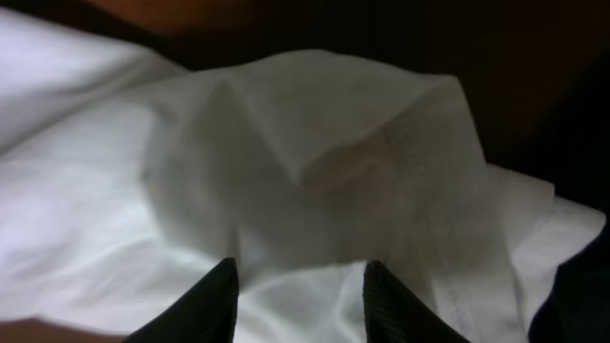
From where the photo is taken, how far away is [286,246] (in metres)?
0.099

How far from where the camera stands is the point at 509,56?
90 millimetres

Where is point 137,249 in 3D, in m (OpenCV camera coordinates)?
(-0.059, 0.027, 0.107)

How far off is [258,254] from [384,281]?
0.137ft

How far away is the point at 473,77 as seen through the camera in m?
0.093

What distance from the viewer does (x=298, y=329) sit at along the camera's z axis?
110 mm

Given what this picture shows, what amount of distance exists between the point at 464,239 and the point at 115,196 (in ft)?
0.365

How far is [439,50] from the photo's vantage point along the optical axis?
0.091m

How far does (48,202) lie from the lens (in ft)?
0.330

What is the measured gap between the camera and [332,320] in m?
0.107

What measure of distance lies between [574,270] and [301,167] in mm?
98

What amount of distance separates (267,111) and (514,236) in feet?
0.269

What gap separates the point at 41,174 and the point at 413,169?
11.8 centimetres

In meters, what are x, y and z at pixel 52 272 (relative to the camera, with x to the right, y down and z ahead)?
(-0.091, 0.037, 0.110)

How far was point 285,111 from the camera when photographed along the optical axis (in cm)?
9.1

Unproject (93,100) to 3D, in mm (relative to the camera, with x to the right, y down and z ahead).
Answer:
(-67, -22, 96)

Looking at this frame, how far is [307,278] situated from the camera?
3.99 inches

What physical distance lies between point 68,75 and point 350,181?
0.094 metres
